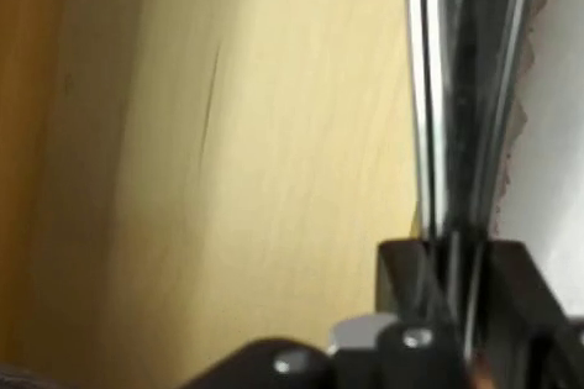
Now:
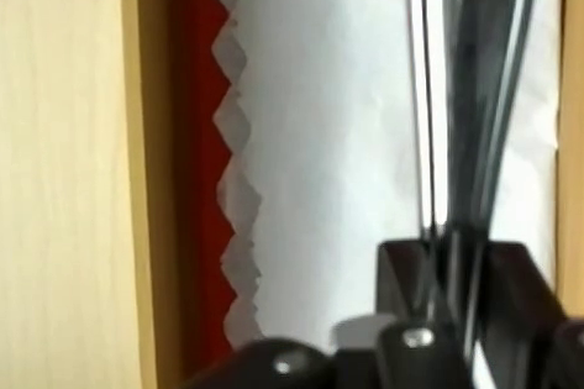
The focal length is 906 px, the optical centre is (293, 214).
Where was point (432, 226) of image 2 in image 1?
moved
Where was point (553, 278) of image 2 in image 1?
out of view
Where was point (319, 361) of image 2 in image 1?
on the gripper
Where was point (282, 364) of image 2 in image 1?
on the gripper
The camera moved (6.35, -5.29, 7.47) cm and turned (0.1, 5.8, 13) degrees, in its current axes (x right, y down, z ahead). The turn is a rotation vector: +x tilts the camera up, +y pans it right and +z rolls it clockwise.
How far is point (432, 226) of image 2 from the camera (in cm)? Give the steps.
Same point in image 1: it moved, so can't triangulate
Depth ≈ 16.3 cm
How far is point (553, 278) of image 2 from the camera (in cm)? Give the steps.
Same point in image 1: out of view, so can't triangulate
Depth ≈ 33.9 cm
